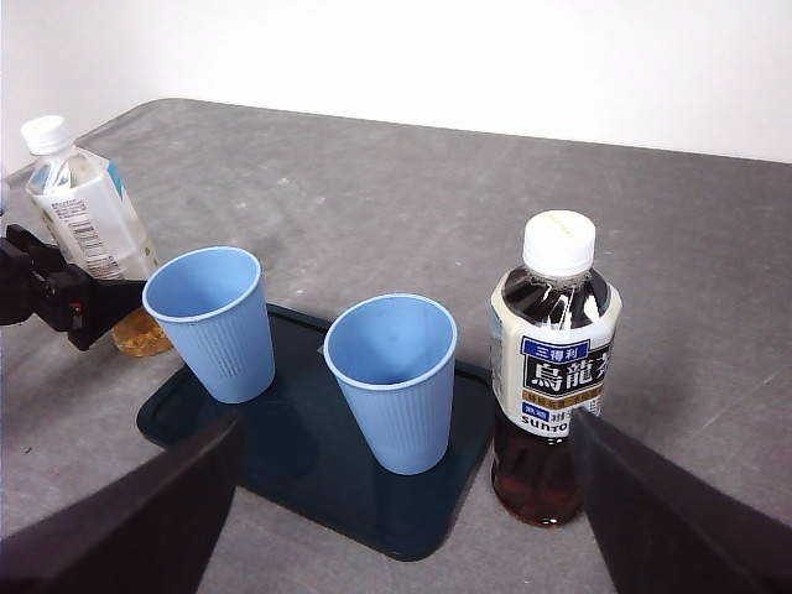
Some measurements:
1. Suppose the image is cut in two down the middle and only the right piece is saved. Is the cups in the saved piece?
no
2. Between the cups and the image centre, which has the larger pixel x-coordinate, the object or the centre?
the centre
